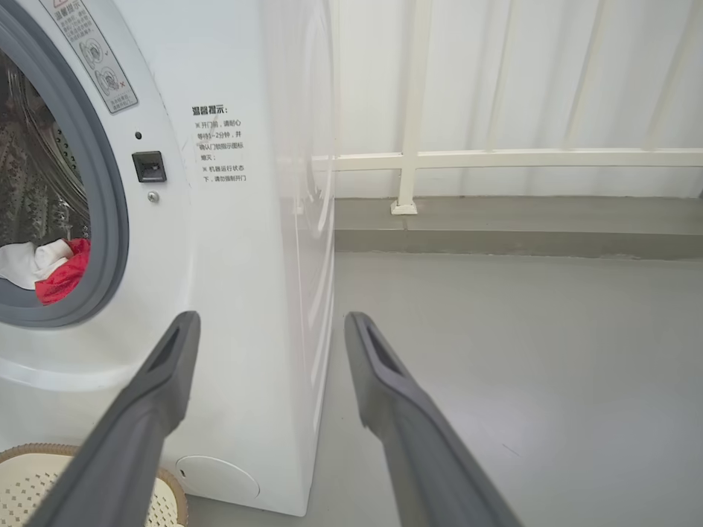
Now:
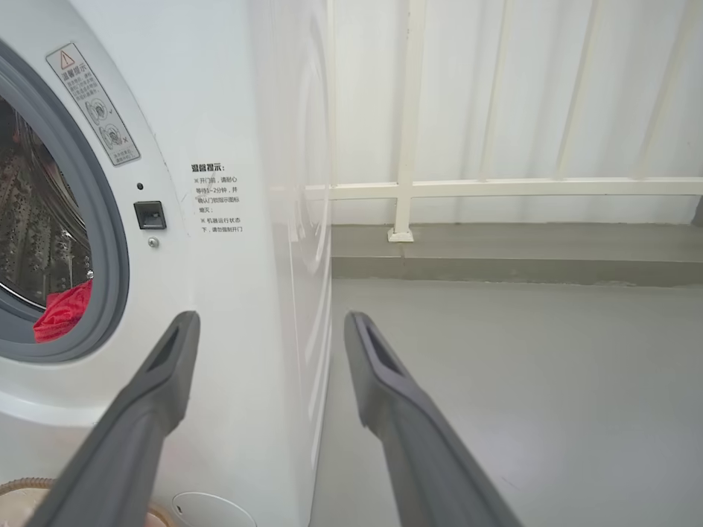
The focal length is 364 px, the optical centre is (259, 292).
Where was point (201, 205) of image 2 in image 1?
[203, 152]
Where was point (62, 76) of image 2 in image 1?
[55, 15]
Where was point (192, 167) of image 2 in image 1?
[193, 109]
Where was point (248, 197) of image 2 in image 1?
[252, 143]
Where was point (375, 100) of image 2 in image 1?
[381, 66]
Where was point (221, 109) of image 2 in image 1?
[224, 44]
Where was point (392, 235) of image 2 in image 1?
[395, 208]
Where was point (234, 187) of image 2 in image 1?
[237, 132]
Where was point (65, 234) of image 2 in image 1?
[63, 203]
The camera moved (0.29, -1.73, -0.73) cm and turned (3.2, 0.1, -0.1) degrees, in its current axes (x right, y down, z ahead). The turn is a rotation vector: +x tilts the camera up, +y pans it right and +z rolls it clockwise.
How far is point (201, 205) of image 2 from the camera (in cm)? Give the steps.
Match in image 1: (203, 152)
Lens distortion: small
Corrected for the turn = (203, 152) rotated by (-3.2, -0.1, 0.1) degrees = (204, 175)
Shift in y = 175 - 205 = -30 px
Pixels from centre = 175 - 292 = -117 px
Depth = (focal length · move down - pixels from centre · move ahead) / shift = (364 · (-1.73) - (-117) · (-0.73)) / (-30) = (-629.72 - 85.41) / (-30) = -715.13 / (-30) = 23.8 cm
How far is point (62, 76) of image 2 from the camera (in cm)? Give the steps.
Match in image 1: (55, 15)
Lens distortion: too large to triangulate
Estimated depth ≈ 24.0 cm
